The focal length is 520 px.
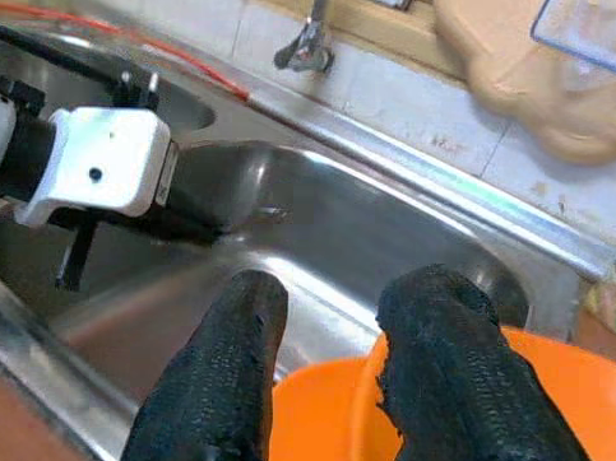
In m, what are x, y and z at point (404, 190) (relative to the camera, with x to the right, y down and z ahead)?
(0.103, -0.043, 0.552)

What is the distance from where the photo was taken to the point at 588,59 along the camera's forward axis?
0.454 m

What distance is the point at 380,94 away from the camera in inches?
24.32

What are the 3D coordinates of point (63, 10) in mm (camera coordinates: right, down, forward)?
(-392, -352, 809)

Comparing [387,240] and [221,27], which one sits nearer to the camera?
[387,240]

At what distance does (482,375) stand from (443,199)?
20.20 inches

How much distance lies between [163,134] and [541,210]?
0.444 meters

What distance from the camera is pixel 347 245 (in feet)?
1.890

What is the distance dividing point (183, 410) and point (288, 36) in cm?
66.1

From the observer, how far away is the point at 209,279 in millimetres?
565

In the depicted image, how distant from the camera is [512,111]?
1.748 feet

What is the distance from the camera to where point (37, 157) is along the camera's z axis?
0.250 m

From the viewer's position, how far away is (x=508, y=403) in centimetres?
6.2

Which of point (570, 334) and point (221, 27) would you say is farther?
point (221, 27)

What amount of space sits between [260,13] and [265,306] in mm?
661

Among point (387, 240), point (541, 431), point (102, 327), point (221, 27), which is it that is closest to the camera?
point (541, 431)

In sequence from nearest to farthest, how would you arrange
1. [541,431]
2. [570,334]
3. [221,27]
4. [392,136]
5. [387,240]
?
[541,431]
[570,334]
[387,240]
[392,136]
[221,27]

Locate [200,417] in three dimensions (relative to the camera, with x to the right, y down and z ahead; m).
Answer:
(-0.013, 0.022, 0.060)

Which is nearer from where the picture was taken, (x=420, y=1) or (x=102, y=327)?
(x=102, y=327)

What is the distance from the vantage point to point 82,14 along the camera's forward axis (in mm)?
816

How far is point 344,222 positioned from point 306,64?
193mm

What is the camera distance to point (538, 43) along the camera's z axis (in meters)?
0.506
